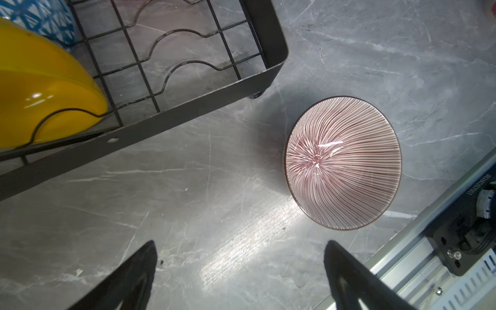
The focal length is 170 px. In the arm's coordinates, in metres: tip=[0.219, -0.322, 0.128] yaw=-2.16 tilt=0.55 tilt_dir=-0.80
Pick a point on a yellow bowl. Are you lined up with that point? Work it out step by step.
Yellow bowl: pixel (45, 74)
Where the gripper would land: (231, 205)
Gap right in the image ≈ -0.116 m
Gap up in the image ≈ 0.094 m
Image right, in the arm's axes = (cos(yaw), sin(yaw)) = (cos(-2.16), sin(-2.16)) = (-0.556, -0.831)
Image up, in the arm's axes = (-sin(yaw), cos(yaw)) = (0.831, -0.556)
Move = gap right × image right + gap up × image up = -0.116 × (-0.556, -0.831) + 0.094 × (0.831, -0.556) = (0.143, 0.044) m
New position = tip + move = (0.219, -0.322) + (0.143, 0.044) = (0.362, -0.278) m
Length of the move = √(0.143² + 0.044²) = 0.150 m
Lined up (within 0.02 m)? 0.150 ≥ 0.02, so no
